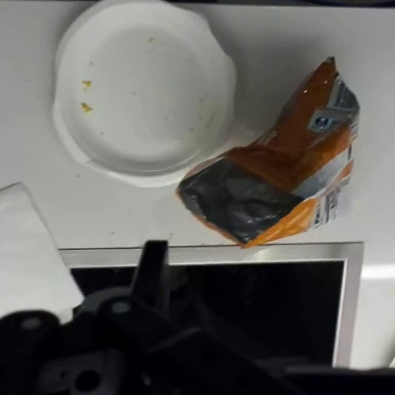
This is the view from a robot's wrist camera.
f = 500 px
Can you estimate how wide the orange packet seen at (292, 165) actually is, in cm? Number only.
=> 13.5
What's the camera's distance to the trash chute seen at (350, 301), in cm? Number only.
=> 48.1
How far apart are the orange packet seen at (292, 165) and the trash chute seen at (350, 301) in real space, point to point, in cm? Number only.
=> 22.6
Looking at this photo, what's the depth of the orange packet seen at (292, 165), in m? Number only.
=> 0.308
